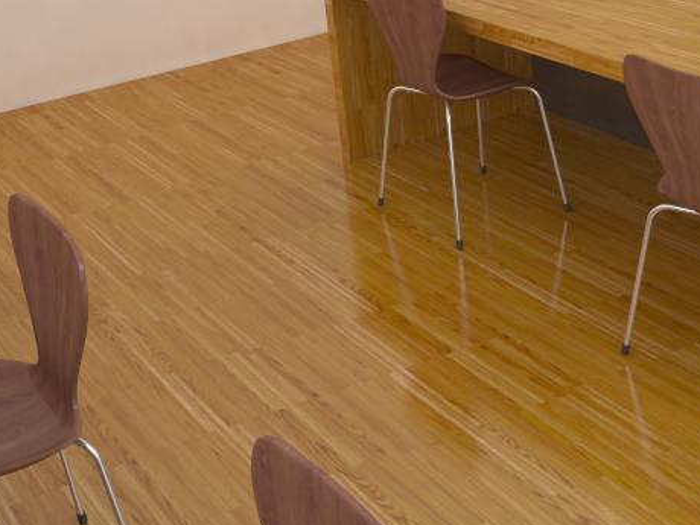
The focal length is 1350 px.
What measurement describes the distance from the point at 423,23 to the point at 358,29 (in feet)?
2.44

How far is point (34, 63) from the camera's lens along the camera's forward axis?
16.9 ft

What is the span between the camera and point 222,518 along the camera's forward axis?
258 cm

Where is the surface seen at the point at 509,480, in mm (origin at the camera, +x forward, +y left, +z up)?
(2591, -302, -412)

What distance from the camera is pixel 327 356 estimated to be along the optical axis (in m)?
3.11

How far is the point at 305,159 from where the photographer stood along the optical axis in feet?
14.2

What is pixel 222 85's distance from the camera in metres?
5.15

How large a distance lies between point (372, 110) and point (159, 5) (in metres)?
1.47

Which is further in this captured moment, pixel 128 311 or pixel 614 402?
pixel 128 311

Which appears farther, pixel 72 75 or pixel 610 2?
pixel 72 75

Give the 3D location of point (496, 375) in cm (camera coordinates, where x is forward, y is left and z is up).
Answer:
(295, -32, -24)

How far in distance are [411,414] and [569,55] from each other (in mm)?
905

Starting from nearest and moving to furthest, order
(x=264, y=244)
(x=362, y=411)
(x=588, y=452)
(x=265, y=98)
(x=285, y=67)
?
(x=588, y=452) < (x=362, y=411) < (x=264, y=244) < (x=265, y=98) < (x=285, y=67)

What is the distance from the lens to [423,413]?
9.32 feet

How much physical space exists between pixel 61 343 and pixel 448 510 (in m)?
0.80

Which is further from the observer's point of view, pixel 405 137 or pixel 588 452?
pixel 405 137

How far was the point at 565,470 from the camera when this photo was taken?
8.52ft

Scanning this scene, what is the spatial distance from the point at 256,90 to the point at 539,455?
270cm

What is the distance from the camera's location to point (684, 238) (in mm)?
3478

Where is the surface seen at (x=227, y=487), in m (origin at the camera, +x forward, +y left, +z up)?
(2.67, 0.24, -0.44)

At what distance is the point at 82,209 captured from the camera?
13.5ft

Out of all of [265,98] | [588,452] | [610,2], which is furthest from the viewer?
[265,98]

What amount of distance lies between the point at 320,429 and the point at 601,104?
6.01 feet
